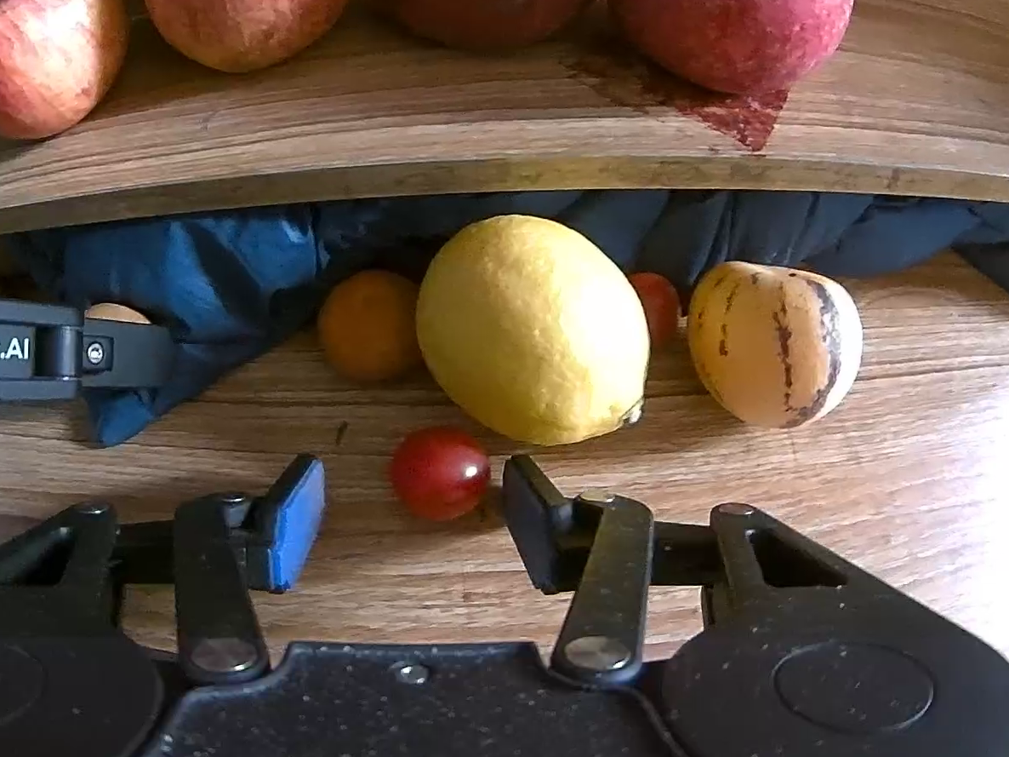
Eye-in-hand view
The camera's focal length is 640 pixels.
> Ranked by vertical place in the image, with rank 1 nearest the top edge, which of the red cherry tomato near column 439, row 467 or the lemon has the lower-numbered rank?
The lemon
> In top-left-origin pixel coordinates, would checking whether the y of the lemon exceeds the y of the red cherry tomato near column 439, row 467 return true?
No
